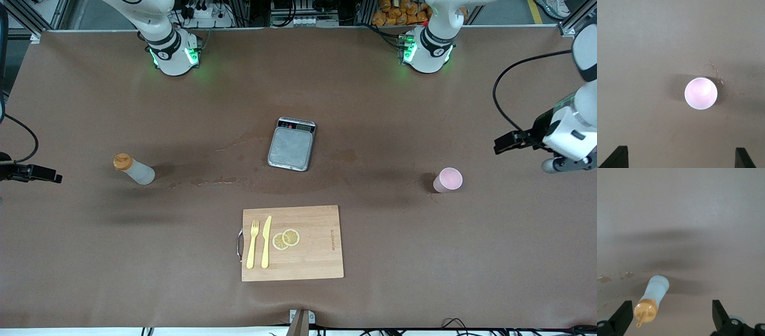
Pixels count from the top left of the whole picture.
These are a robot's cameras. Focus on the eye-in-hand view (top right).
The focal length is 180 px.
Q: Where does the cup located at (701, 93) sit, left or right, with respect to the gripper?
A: right
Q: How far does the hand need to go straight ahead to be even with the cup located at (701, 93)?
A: around 33.7 cm
